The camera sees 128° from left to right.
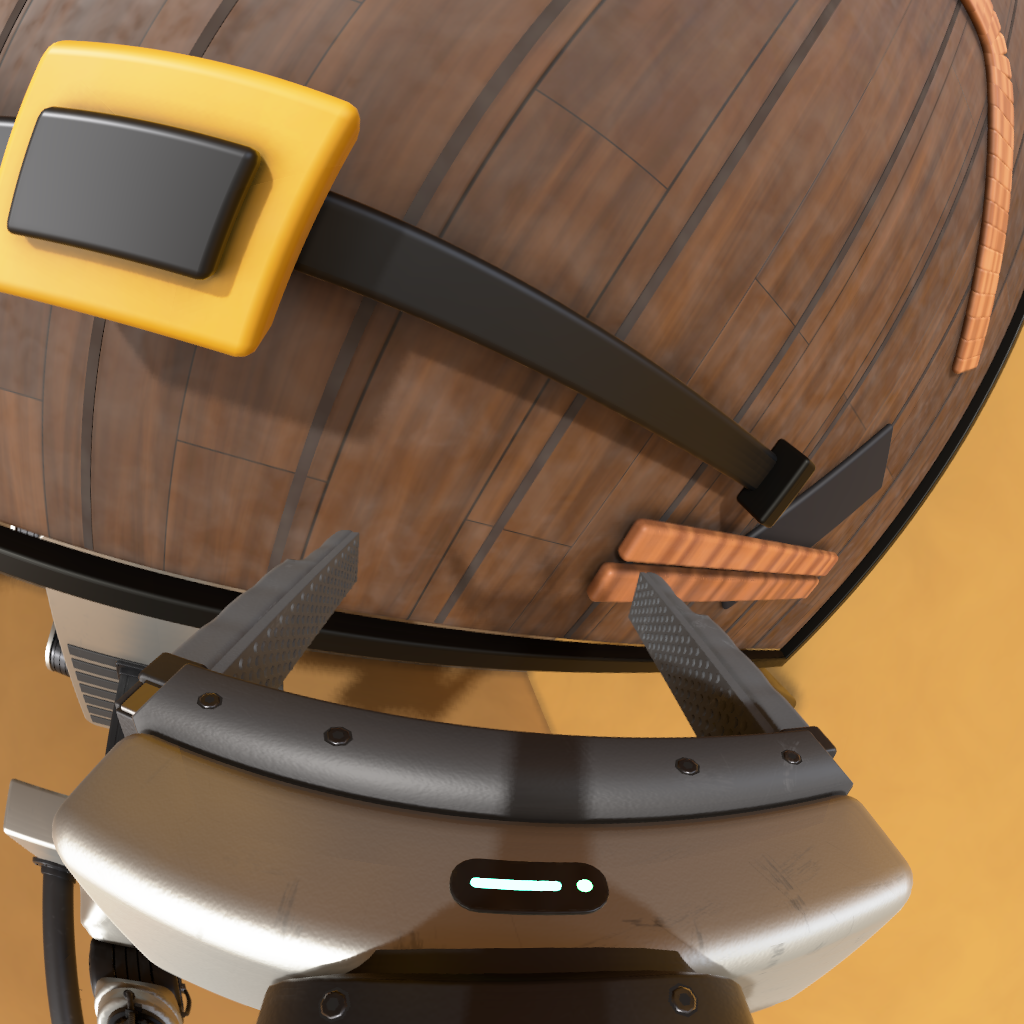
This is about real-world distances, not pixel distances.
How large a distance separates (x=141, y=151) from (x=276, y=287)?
93 millimetres

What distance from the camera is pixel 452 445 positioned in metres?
0.37

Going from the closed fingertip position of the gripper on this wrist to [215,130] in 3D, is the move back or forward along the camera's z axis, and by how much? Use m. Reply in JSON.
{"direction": "back", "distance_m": 0.093}

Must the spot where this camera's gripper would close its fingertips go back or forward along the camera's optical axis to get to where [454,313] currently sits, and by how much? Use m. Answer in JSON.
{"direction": "forward", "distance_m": 0.049}

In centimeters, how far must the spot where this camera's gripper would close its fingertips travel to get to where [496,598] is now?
30.2

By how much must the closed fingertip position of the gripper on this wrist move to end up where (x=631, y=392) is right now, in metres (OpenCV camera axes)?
(0.096, -0.120, 0.124)

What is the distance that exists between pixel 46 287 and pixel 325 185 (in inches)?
5.73

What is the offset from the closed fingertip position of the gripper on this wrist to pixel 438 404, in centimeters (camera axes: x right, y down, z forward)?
(-5.0, -11.2, 13.6)

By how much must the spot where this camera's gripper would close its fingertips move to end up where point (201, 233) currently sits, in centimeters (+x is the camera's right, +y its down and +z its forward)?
(-11.7, -14.0, -7.7)

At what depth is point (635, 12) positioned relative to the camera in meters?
0.18

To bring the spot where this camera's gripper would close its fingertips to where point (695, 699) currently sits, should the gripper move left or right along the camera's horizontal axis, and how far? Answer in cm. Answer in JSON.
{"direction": "right", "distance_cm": 6.6}

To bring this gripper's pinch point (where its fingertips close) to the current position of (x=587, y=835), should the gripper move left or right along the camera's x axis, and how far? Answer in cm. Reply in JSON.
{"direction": "right", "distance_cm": 1.7}

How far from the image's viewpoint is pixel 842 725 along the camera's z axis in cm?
93.4

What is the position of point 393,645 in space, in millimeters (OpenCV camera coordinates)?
(-123, 139, 455)

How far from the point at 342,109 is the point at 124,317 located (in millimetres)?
133

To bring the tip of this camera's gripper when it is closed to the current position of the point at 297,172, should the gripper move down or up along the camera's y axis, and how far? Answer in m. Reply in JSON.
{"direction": "up", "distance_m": 0.170}

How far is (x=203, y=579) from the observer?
14.31 inches

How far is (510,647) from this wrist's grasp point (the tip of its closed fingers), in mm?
359

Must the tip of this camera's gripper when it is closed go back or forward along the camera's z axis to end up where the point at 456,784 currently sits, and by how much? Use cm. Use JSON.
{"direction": "back", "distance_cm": 14.7}

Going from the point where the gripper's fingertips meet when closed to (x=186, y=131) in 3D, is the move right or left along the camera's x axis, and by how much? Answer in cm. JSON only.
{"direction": "left", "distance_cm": 12.0}
